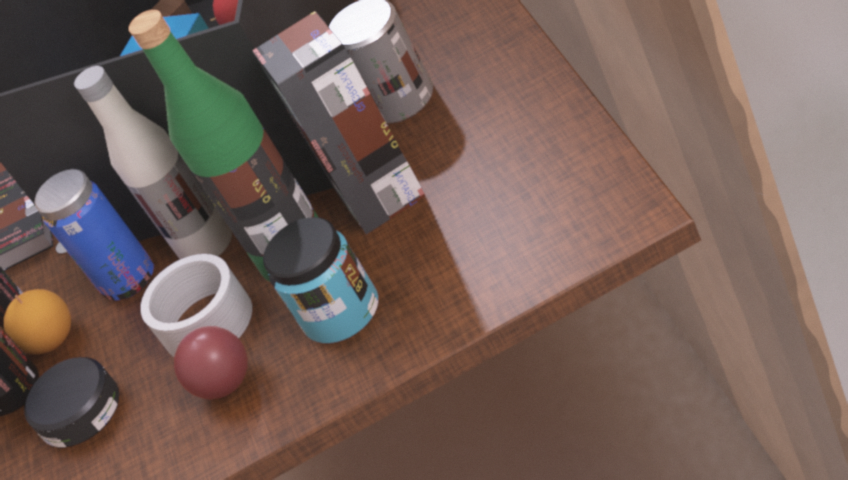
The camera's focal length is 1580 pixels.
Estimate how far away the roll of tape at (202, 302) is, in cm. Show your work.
Physical span ≈ 9.0 cm
Edges: (156, 335), (236, 279)
Span in the image = √((236 - 156)² + (335 - 279)²) = 98 px
Depth = focal length · physical span / span in the image = 1580 · 9.0 / 98 = 145.1 cm
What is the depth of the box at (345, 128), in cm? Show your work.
Physical span ≈ 20.8 cm
Edges: (286, 29), (396, 213)
Span in the image = √((396 - 286)² + (213 - 29)²) = 214 px
Depth = focal length · physical span / span in the image = 1580 · 20.8 / 214 = 153.6 cm
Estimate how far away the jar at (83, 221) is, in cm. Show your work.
Physical span ≈ 14.3 cm
Edges: (51, 178), (137, 292)
Span in the image = √((137 - 51)² + (292 - 178)²) = 143 px
Depth = focal length · physical span / span in the image = 1580 · 14.3 / 143 = 158.0 cm
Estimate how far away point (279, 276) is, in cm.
137.1
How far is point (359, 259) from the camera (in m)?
1.49
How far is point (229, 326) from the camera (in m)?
1.47
